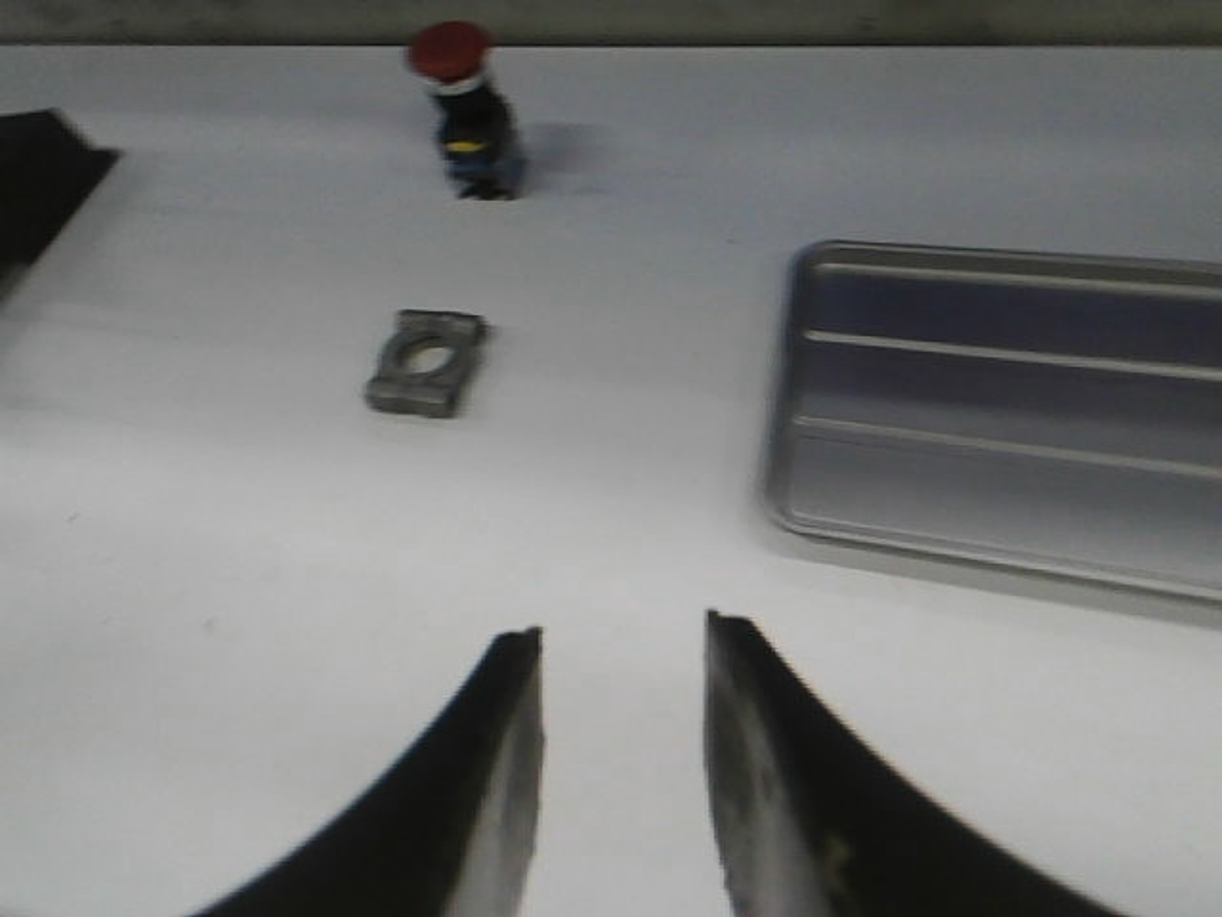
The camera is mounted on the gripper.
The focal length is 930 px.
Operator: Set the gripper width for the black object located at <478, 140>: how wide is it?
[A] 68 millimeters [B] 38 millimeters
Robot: B
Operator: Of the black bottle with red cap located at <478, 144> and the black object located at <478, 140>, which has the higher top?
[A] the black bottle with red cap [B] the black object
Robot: A
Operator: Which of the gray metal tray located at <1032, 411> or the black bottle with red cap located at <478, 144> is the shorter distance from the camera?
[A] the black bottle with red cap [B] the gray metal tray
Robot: B
